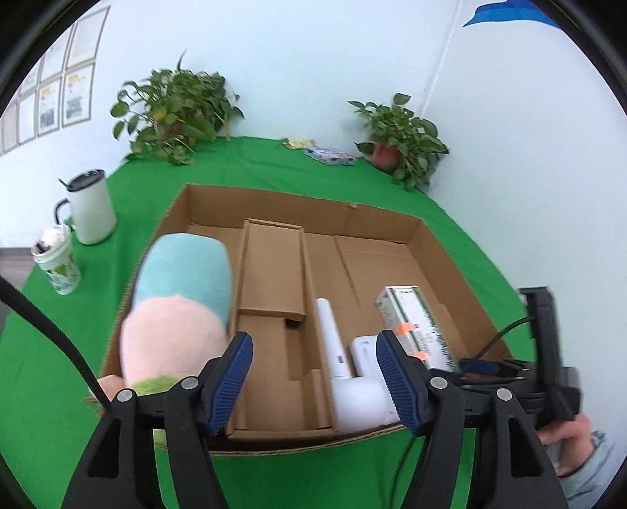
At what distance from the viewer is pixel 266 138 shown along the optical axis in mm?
1047

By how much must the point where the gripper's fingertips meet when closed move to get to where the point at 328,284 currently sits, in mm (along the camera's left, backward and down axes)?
(-22, -270, -14)

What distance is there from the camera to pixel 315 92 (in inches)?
35.75

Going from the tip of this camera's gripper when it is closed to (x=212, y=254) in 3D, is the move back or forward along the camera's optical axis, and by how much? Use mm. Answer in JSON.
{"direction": "forward", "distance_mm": 102}

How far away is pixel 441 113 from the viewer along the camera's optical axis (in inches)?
36.68

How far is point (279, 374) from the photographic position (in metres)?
0.224

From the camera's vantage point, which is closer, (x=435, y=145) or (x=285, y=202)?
(x=285, y=202)

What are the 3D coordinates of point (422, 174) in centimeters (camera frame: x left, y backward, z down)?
(-49.5, -97.1, -45.4)

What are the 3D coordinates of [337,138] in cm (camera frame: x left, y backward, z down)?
(-11.5, -110.9, -69.0)

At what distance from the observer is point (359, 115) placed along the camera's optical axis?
3.361 ft

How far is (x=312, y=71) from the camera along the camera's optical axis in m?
0.822

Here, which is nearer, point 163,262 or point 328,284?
point 163,262

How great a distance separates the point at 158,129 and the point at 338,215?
723 mm

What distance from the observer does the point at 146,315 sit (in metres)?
0.150

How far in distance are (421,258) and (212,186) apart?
448 millimetres

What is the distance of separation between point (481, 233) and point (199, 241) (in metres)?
1.001

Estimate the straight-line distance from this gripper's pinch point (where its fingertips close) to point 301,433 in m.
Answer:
0.097

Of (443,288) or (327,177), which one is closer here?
(443,288)

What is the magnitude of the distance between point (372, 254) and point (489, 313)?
0.340 metres

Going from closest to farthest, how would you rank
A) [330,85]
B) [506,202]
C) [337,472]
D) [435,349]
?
[337,472]
[435,349]
[506,202]
[330,85]

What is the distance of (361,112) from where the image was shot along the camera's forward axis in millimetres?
1009

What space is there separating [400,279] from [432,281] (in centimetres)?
7.6

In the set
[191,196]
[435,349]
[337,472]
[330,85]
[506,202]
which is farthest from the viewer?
[330,85]

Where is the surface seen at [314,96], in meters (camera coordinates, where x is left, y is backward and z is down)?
(0.006, -0.922, -0.833)

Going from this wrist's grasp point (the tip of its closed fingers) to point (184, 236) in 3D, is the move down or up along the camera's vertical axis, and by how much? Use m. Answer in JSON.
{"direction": "up", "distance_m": 0.072}

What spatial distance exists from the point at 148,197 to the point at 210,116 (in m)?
0.506

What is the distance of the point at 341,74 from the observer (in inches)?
33.46
